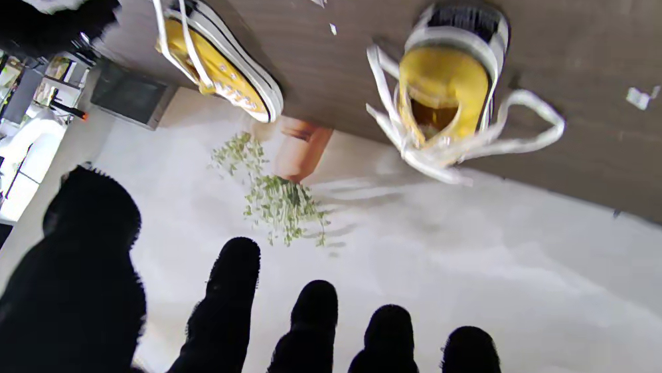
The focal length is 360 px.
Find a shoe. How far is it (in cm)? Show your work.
Pixel: (199, 44)
Edges: (168, 60), (218, 16)
Apparent span = √((218 − 168)² + (60 − 16)²) = 67 px
Real span ≈ 8.1 cm
Depth = focal length × real span / apparent span = 360 × 8.1 / 67 = 43.5 cm
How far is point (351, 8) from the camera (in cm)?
29.8
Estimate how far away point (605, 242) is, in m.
0.399
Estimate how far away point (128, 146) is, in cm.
80.8
